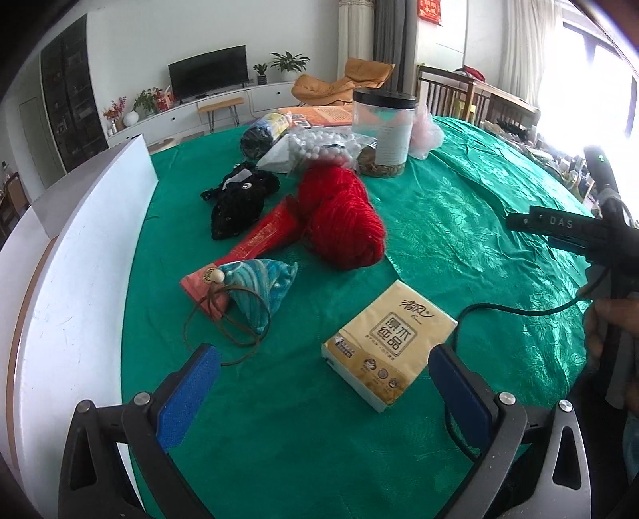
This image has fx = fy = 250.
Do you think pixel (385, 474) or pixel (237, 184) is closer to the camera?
pixel (385, 474)

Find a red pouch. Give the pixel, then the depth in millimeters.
(260, 243), 199 mm

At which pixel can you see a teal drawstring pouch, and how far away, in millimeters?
(260, 292), 161 mm

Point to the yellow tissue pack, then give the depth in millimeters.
(389, 343), 137 mm

